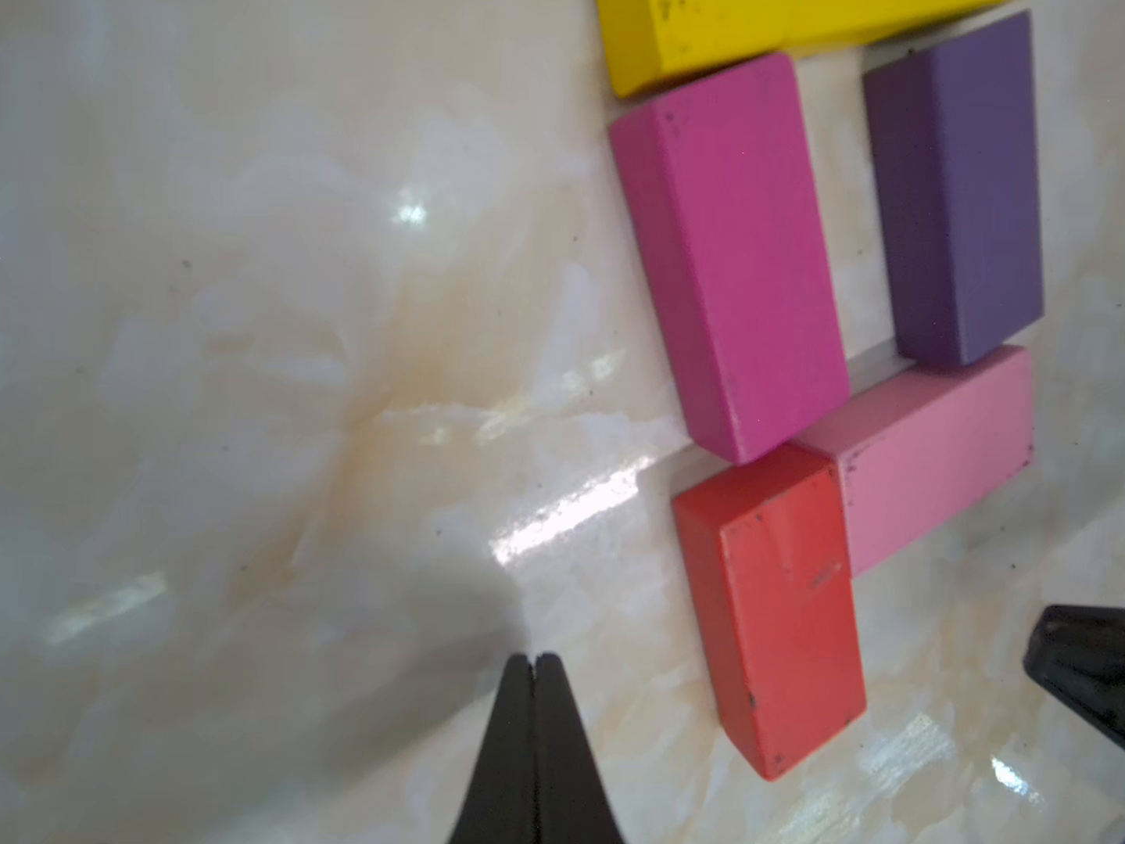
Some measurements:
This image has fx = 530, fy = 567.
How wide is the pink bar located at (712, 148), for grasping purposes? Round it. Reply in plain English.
Maybe 0.03 m.
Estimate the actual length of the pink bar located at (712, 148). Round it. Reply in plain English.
Looks like 0.06 m.
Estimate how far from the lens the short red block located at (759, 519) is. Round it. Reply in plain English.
0.10 m or so.
